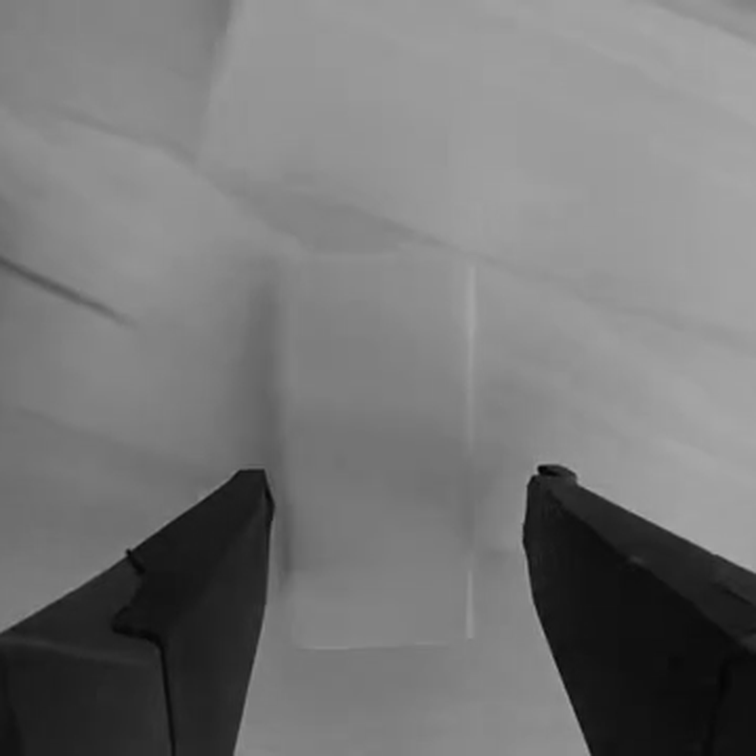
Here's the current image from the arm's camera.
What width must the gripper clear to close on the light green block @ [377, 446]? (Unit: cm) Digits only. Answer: 2.9
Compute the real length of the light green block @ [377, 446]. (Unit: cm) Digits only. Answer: 6.1
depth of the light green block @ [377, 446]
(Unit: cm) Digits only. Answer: 10.3
